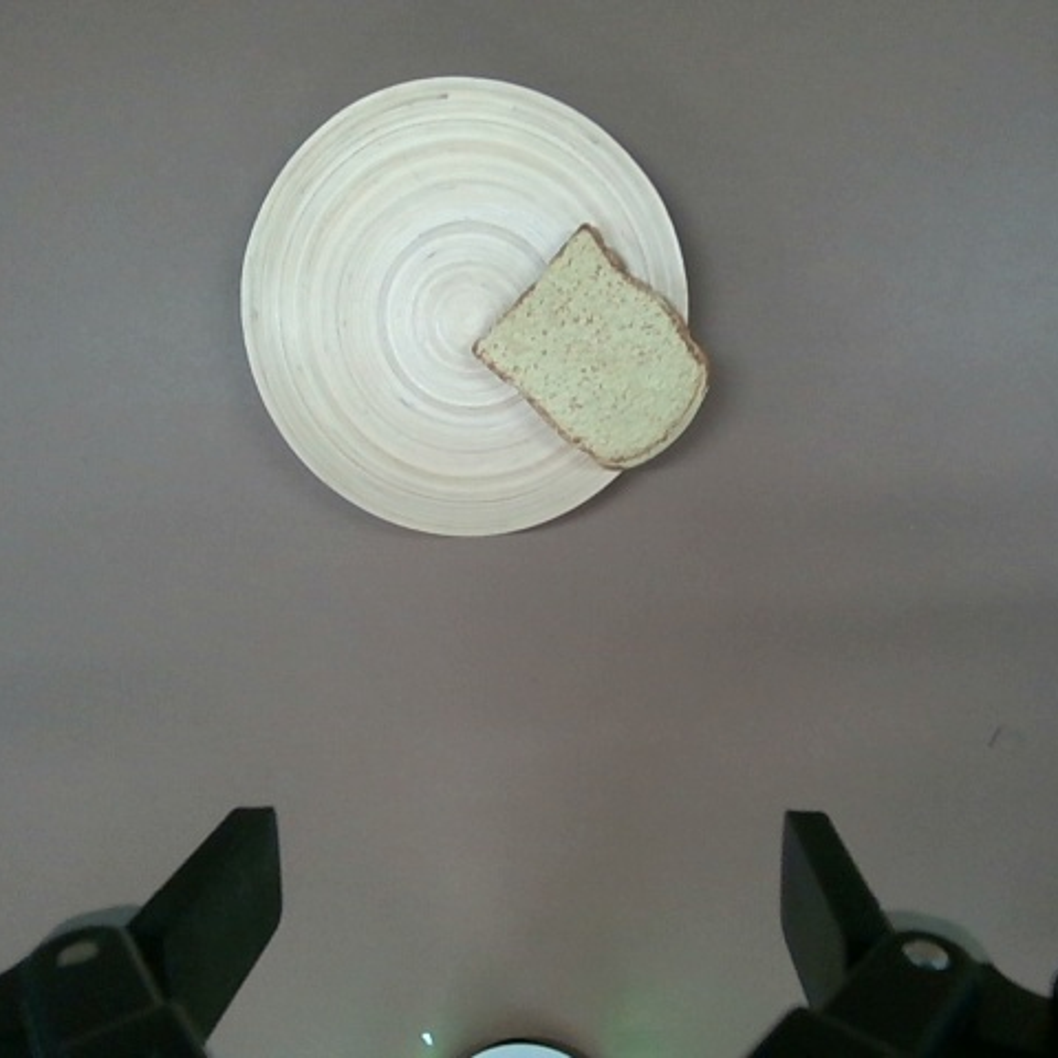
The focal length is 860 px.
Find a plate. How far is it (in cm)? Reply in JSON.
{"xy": [428, 203], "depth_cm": 58.3}
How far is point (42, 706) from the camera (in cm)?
66.3
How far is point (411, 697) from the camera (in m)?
0.66
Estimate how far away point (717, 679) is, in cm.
65.1
